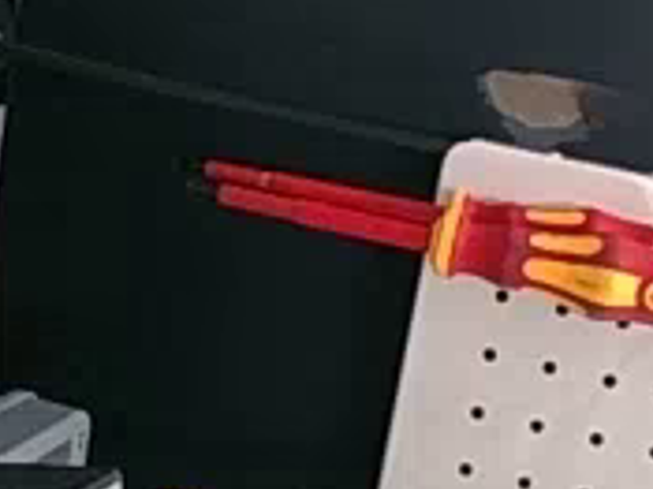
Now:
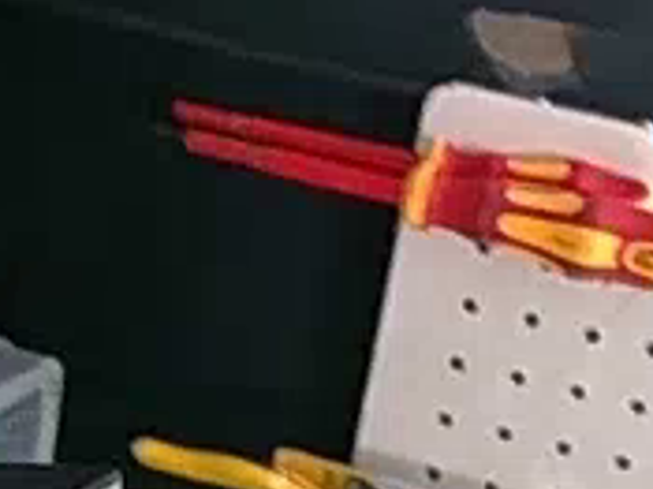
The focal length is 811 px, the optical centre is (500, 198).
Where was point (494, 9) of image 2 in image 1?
[506, 69]
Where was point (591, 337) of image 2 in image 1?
[608, 383]
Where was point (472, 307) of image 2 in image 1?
[491, 356]
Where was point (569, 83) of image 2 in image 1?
[579, 136]
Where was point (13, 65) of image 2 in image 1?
[37, 119]
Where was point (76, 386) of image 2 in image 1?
[101, 440]
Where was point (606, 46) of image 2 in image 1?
[615, 103]
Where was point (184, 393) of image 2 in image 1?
[201, 452]
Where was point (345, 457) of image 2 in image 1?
out of view
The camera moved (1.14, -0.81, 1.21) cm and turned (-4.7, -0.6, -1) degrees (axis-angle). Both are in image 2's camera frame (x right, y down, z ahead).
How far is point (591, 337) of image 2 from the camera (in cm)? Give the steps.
Match in image 1: (608, 383)
Lens distortion: small
Corrected for the turn = (608, 383) rotated by (4.7, 0.6, 1) degrees = (612, 316)
Shift in x = 612 - 591 = 21 px
Pixels from centre = 612 - 500 = 112 px
Depth = (focal length * move right - pixels from centre * move ahead) / shift = (811 * 1.14 - 112 * 1.21) / 21 = (924.54 - 135.52) / 21 = 789.02 / 21 = 37.6 cm
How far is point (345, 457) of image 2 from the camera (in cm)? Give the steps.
Match in image 1: out of view, so can't triangulate
Depth by eye ≈ 45.5 cm
